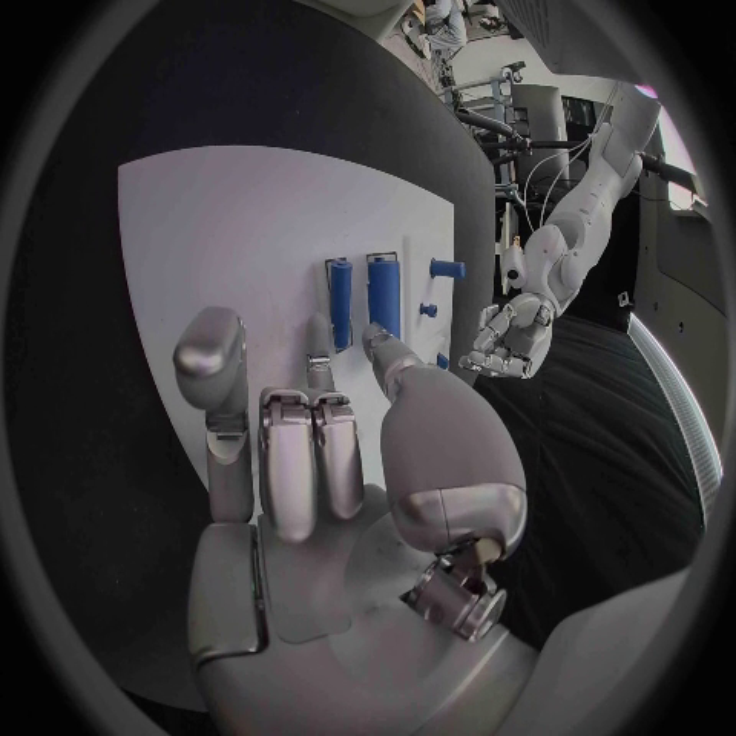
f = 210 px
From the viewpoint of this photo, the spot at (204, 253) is 8.5 centimetres away.
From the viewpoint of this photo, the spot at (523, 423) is 80.2 centimetres away.
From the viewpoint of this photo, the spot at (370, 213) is 16.3 centimetres away.
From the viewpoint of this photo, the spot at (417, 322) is 24.5 centimetres away.
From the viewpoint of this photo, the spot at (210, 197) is 7.9 centimetres away.
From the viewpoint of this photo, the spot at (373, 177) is 15.6 centimetres away.
